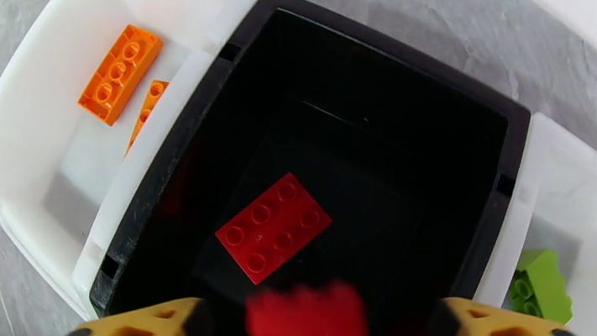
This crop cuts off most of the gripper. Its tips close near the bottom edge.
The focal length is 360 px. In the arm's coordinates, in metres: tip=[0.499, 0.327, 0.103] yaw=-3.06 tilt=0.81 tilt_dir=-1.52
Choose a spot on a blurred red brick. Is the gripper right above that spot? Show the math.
Blurred red brick: at (307, 317)
Where the gripper would land: (320, 297)
Gap right in the picture ≈ -0.006 m
Gap up in the picture ≈ -0.009 m
Picture right, in the arm's axes = (cos(yaw), sin(yaw)) = (cos(-3.06), sin(-3.06)) = (-0.997, -0.082)
Picture up, in the arm's axes = (-sin(yaw), cos(yaw)) = (0.082, -0.997)
Move = gap right × picture right + gap up × picture up = -0.006 × (-0.997, -0.082) + (-0.009) × (0.082, -0.997) = (0.005, 0.009) m
Goal = tip + move = (0.499, 0.327) + (0.005, 0.009) = (0.504, 0.336) m
Length of the move = √(0.005² + 0.009²) = 0.010 m
Lined up (within 0.02 m)? 0.010 < 0.02, so yes
